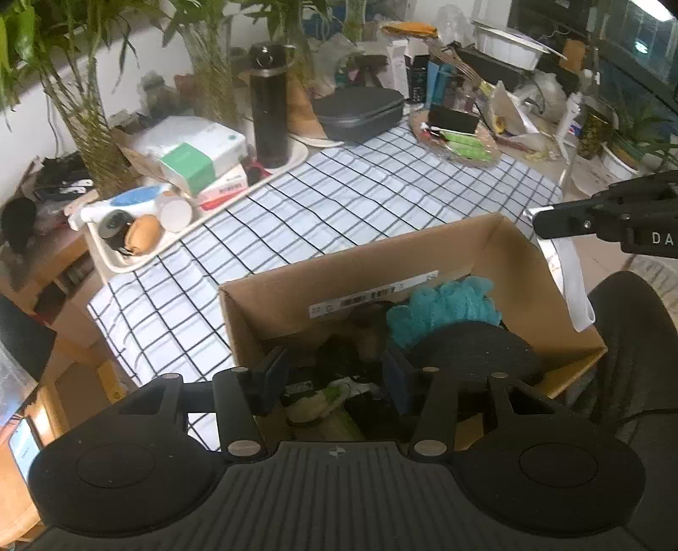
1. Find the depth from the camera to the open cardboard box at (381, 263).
About 25.6 cm.
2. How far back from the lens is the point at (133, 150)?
About 46.4 cm.
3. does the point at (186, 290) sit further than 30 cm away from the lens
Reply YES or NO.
YES.
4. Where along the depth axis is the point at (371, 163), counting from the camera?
About 58.8 cm.
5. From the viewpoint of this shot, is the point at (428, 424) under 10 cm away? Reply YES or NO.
YES.
